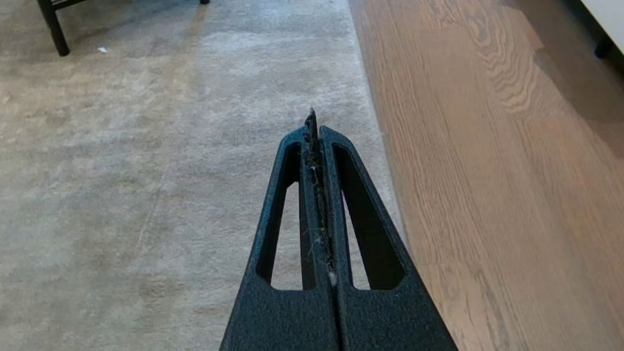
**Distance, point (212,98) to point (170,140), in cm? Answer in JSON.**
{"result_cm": 14.6}

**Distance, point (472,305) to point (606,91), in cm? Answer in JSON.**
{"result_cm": 60.2}

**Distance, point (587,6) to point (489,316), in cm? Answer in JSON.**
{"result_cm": 71.4}

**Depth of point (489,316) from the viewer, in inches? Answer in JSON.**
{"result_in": 30.3}

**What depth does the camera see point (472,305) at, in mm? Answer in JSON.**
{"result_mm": 779}

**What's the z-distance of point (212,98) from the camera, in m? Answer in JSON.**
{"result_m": 1.068}

